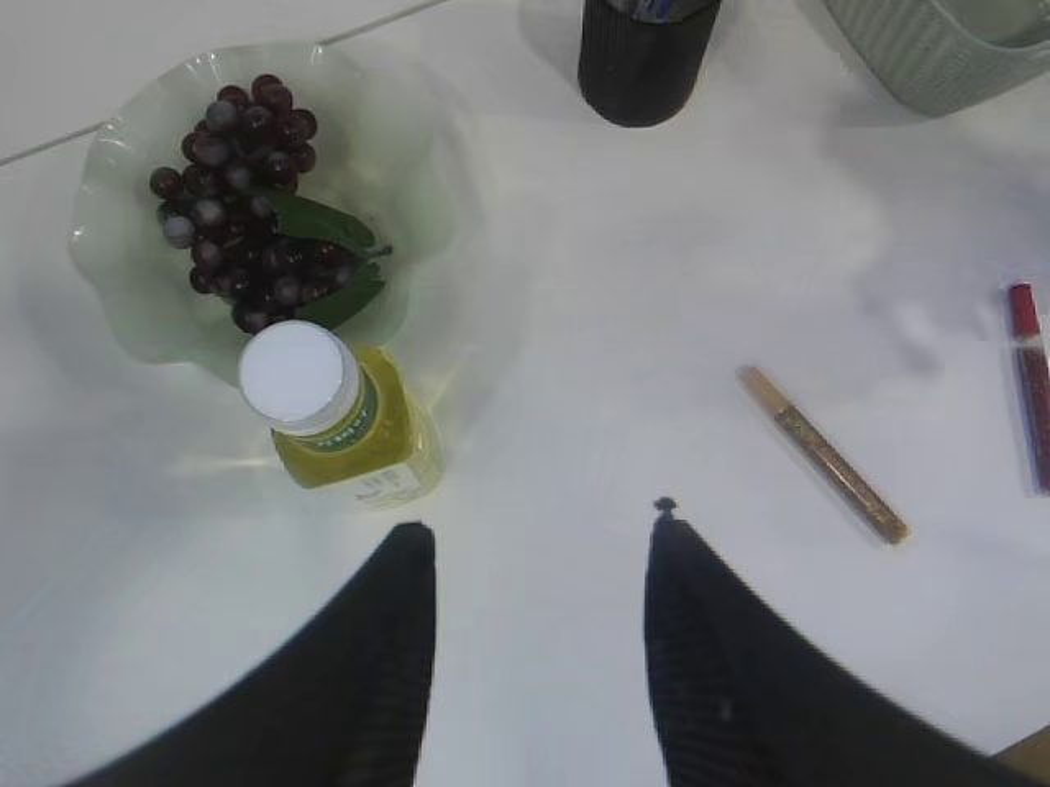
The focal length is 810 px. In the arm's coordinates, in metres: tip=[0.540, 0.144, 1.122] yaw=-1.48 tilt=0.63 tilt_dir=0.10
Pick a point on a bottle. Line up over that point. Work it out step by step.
Bottle: at (340, 413)
Spot straight below the gripper: (532, 584)
Offset right in the picture ≈ -0.074 m
Offset up in the picture ≈ 0.061 m
Picture right, in the arm's axes = (cos(yaw), sin(yaw)) = (cos(-1.48), sin(-1.48)) = (0.091, -0.996)
Picture up, in the arm's axes = (-sin(yaw), cos(yaw)) = (0.996, 0.091)
Move = offset right × picture right + offset up × picture up = -0.074 × (0.091, -0.996) + 0.061 × (0.996, 0.091) = (0.054, 0.079) m
Target = tip + move = (0.540, 0.144) + (0.054, 0.079) = (0.594, 0.223) m
Length of the move = √(0.054² + 0.079²) = 0.096 m
Lined up before the move (within 0.02 m)? 0.096 ≥ 0.02, so no
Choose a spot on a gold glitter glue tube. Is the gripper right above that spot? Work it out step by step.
Gold glitter glue tube: at (775, 402)
Spot straight below the gripper: (532, 584)
Offset right in the picture ≈ 0.145 m
Offset up in the picture ≈ 0.108 m
Picture right, in the arm's axes = (cos(yaw), sin(yaw)) = (cos(-1.48), sin(-1.48)) = (0.091, -0.996)
Picture up, in the arm's axes = (-sin(yaw), cos(yaw)) = (0.996, 0.091)
Move = offset right × picture right + offset up × picture up = 0.145 × (0.091, -0.996) + 0.108 × (0.996, 0.091) = (0.121, -0.135) m
Target = tip + move = (0.540, 0.144) + (0.121, -0.135) = (0.661, 0.009) m
Length of the move = √(0.121² + (-0.135)²) = 0.181 m
Lined up (within 0.02 m)? 0.181 ≥ 0.02, so no
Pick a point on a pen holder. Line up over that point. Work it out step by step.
Pen holder: at (640, 66)
Spot straight below the gripper: (532, 584)
Offset right in the picture ≈ 0.062 m
Offset up in the picture ≈ 0.302 m
Picture right, in the arm's axes = (cos(yaw), sin(yaw)) = (cos(-1.48), sin(-1.48)) = (0.091, -0.996)
Picture up, in the arm's axes = (-sin(yaw), cos(yaw)) = (0.996, 0.091)
Move = offset right × picture right + offset up × picture up = 0.062 × (0.091, -0.996) + 0.302 × (0.996, 0.091) = (0.306, -0.034) m
Target = tip + move = (0.540, 0.144) + (0.306, -0.034) = (0.846, 0.110) m
Length of the move = √(0.306² + (-0.034)²) = 0.308 m
Lined up before the move (within 0.02 m)? 0.308 ≥ 0.02, so no
